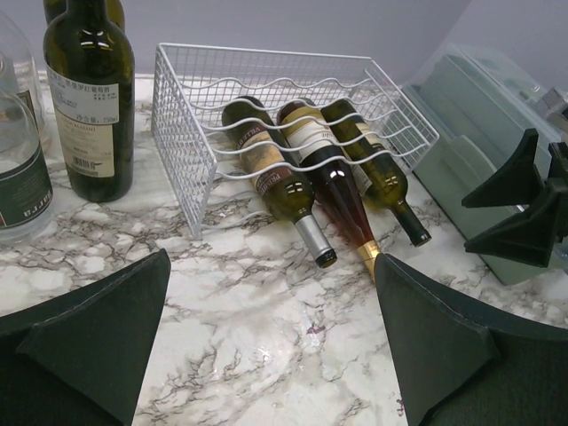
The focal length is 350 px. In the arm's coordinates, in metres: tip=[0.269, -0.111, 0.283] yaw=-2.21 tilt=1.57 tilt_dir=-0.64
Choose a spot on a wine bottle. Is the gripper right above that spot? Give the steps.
Wine bottle: at (383, 184)
Spot straight below the gripper: (191, 400)
Gap right in the picture: about 0.240 m
Gap up in the picture: about 0.316 m
Picture right, in the arm's axes = (cos(yaw), sin(yaw)) = (cos(-2.21), sin(-2.21)) = (-0.597, -0.803)
Picture up, in the arm's axes = (-sin(yaw), cos(yaw)) = (0.803, -0.597)
Move = gap right * picture right + gap up * picture up = 0.240 * (-0.597, -0.803) + 0.316 * (0.803, -0.597) = (0.110, -0.381) m
Target = tip + move = (0.269, -0.111) + (0.110, -0.381) = (0.379, -0.492) m
Distance to move = sqrt(0.110^2 + (-0.381)^2) = 0.397 m
Lined up (within 0.02 m)? 0.397 >= 0.02, so no
